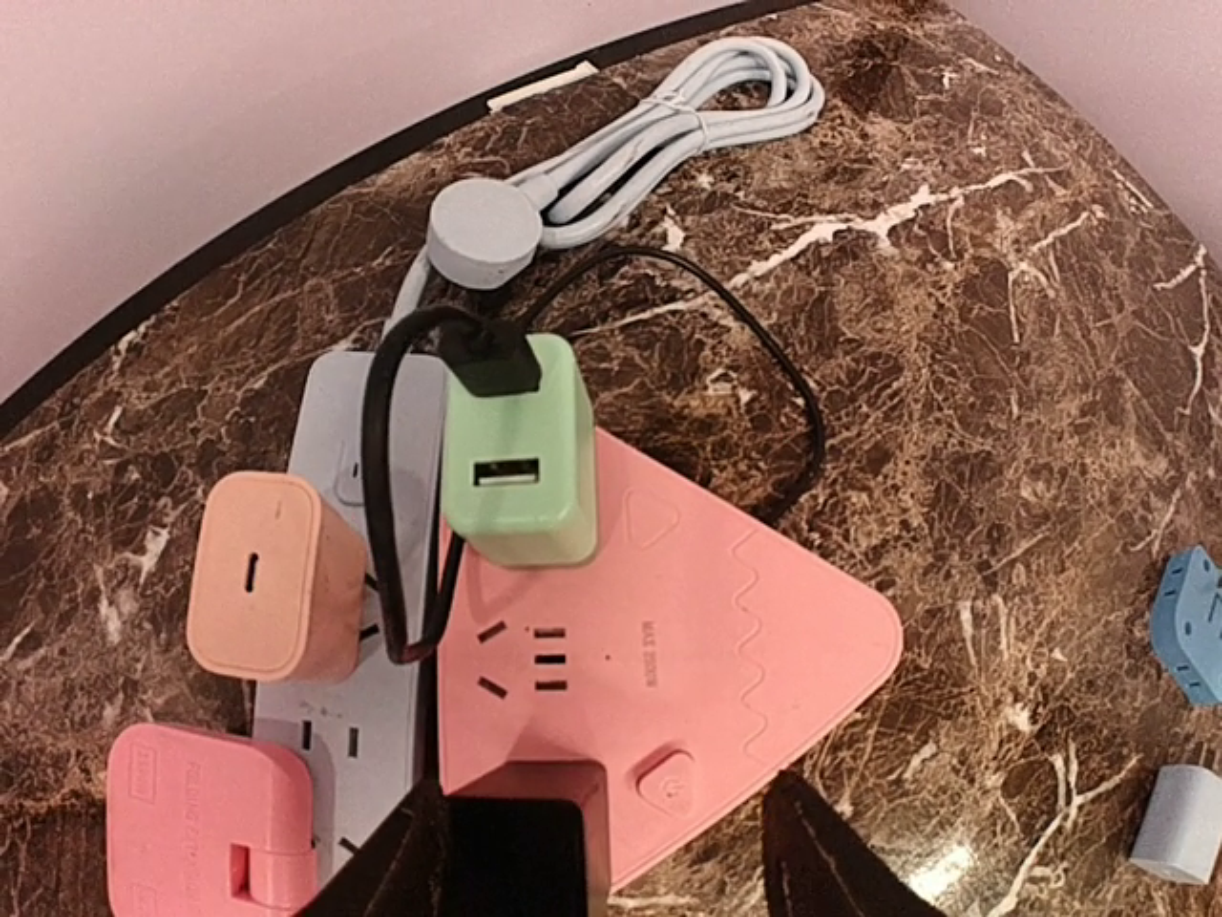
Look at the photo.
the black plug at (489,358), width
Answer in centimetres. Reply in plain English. The physical width of the black plug at (489,358) comes out to 1.6 cm.
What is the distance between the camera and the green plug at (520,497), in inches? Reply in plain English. From the lens, the green plug at (520,497) is about 4.6 in away.
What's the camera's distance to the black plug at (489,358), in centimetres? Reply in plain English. The distance between the lens and the black plug at (489,358) is 11.2 cm.
